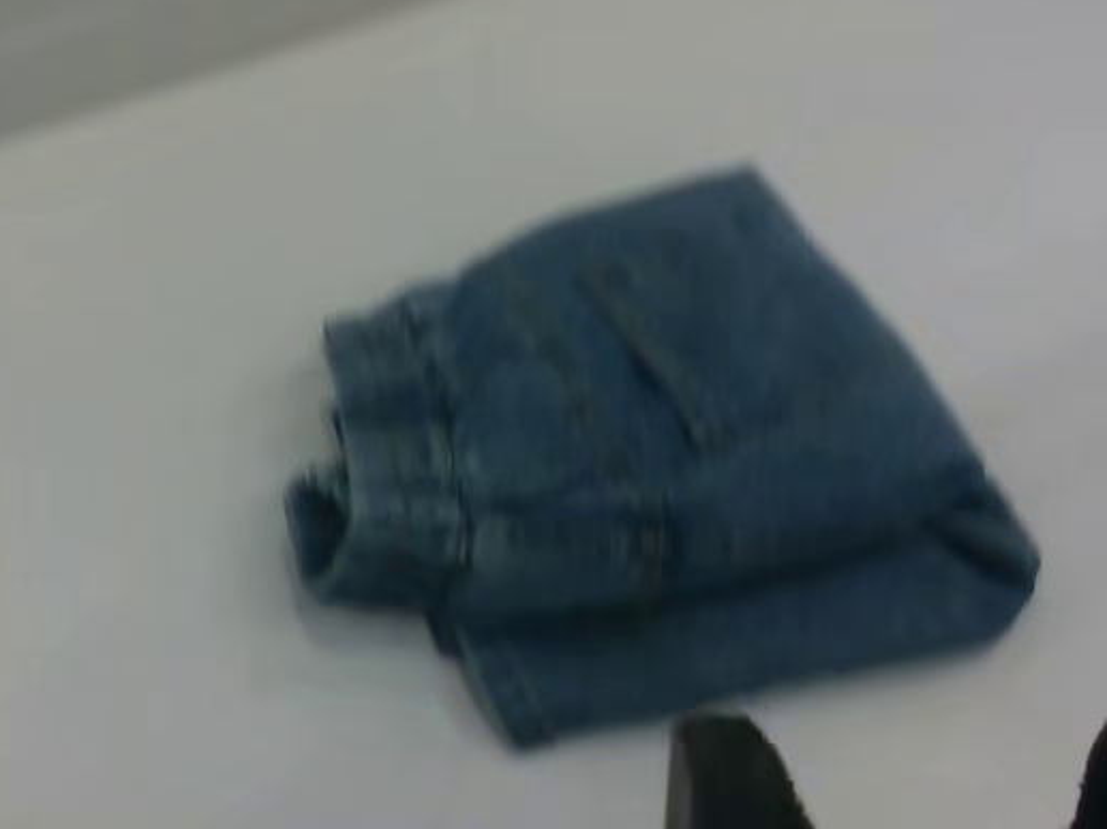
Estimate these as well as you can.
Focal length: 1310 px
the pants depth from viewpoint	52 centimetres.
the pants width estimate	27 centimetres.
